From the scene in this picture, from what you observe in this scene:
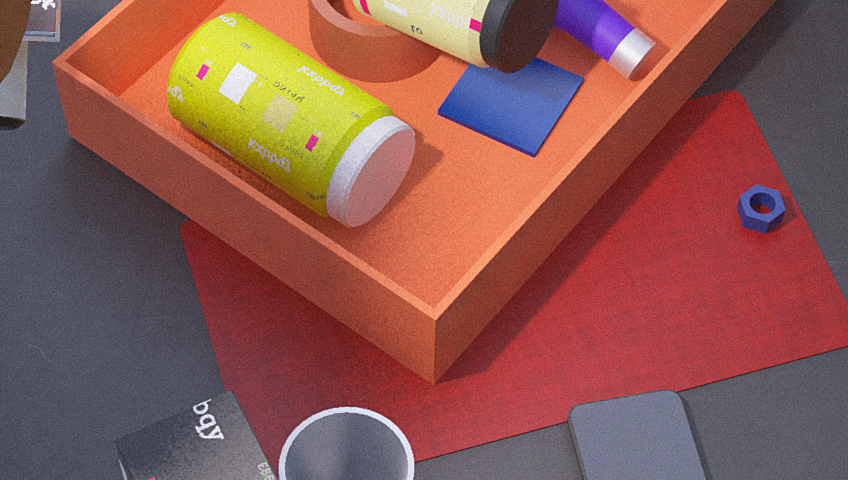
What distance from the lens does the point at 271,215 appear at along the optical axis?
1.100 meters

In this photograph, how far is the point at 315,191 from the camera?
3.704ft

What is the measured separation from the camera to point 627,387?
111.8 centimetres

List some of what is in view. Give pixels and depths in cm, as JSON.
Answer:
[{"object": "tile", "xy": [512, 103], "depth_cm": 122.6}, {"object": "jar", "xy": [290, 119], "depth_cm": 112.9}]

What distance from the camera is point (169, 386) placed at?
3.662 ft

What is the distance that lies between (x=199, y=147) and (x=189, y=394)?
180 mm

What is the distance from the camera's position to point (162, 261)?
1.165 metres

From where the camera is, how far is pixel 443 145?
1.212 metres

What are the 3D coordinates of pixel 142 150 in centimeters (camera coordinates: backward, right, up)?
(-115.7, -17.4, 5.5)

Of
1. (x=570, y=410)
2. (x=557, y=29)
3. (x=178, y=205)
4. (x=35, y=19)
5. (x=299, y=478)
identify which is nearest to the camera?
(x=35, y=19)

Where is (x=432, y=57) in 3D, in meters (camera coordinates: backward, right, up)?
(-1.244, 0.006, 0.122)

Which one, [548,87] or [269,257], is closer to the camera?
[269,257]

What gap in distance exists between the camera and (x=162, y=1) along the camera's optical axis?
1211 mm

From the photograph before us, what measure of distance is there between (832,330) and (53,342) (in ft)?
1.557

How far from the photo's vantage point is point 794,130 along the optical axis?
4.030 ft

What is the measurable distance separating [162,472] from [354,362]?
0.253 metres

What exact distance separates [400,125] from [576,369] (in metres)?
0.182

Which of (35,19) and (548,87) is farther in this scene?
(548,87)
